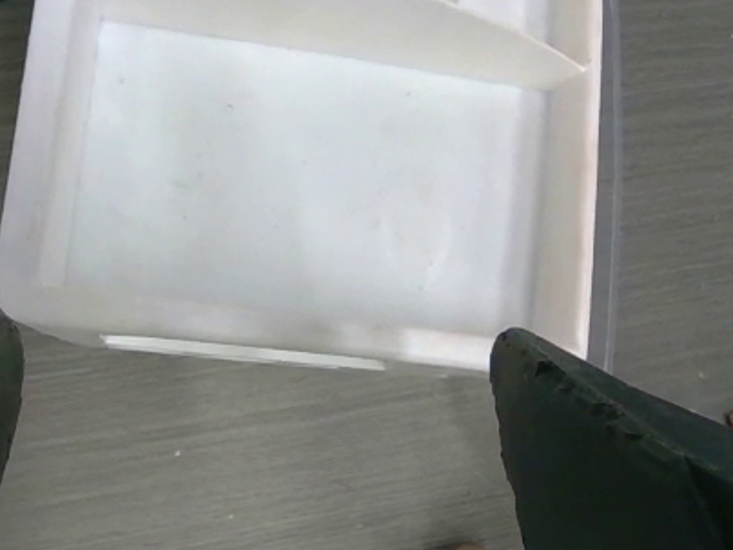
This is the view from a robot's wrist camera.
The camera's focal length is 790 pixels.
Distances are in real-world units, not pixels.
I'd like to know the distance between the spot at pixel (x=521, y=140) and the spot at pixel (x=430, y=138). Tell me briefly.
It's about 3 cm.
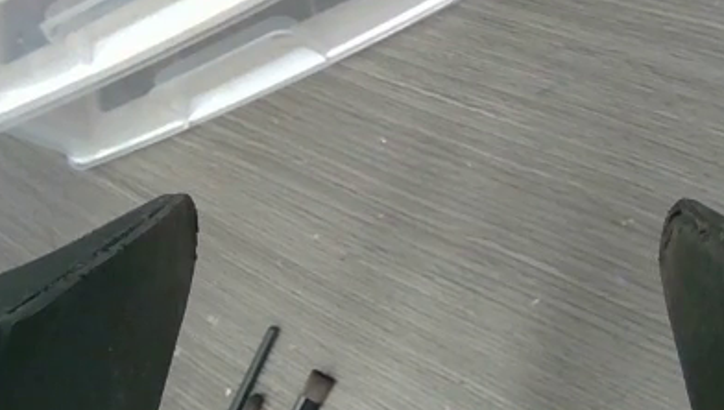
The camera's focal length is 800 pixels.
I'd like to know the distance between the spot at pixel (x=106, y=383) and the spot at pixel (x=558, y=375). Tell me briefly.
It's about 22 cm.
